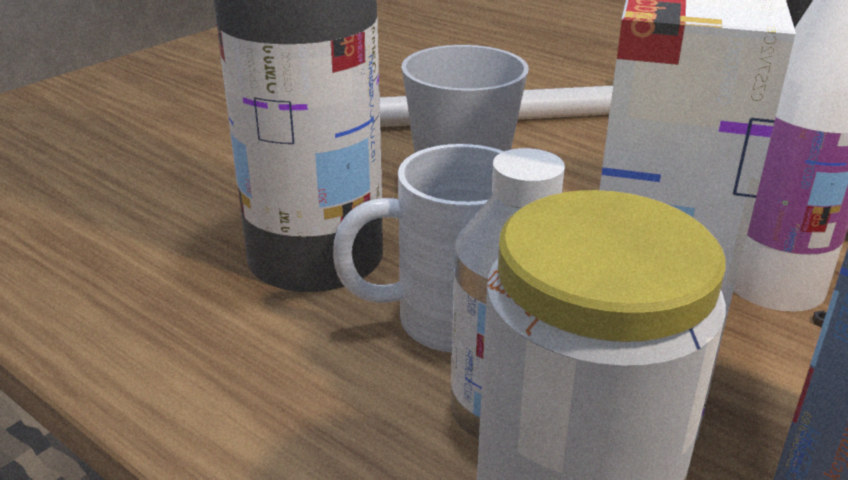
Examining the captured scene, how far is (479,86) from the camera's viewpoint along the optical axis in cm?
61.6

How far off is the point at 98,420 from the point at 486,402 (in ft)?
0.705

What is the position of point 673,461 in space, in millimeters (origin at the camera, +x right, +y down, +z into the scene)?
(88, 78, 297)

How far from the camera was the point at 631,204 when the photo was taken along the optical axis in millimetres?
309

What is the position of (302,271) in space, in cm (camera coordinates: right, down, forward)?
(-7.3, 1.9, 50.5)

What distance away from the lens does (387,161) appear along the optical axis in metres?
0.662

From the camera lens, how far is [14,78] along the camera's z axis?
2.514 meters

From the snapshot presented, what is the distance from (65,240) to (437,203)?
0.285 metres

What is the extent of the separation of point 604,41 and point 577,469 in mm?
694

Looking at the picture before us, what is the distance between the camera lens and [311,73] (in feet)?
1.445

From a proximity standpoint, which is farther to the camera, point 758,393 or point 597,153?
point 597,153

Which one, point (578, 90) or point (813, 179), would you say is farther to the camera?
point (578, 90)

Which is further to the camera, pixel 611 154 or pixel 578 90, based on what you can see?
pixel 578 90

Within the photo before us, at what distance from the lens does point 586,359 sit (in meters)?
0.265

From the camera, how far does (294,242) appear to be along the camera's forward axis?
494 millimetres

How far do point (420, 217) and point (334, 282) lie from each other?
10.6 cm

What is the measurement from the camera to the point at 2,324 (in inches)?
19.09
